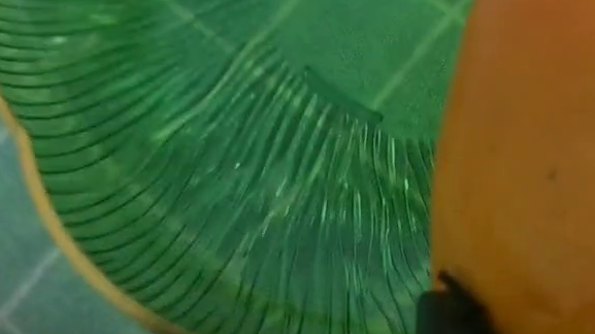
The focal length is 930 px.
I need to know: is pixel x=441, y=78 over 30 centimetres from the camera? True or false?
false

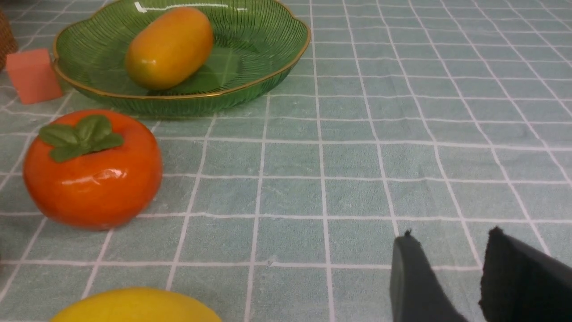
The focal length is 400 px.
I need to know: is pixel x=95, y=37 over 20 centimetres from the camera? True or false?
true

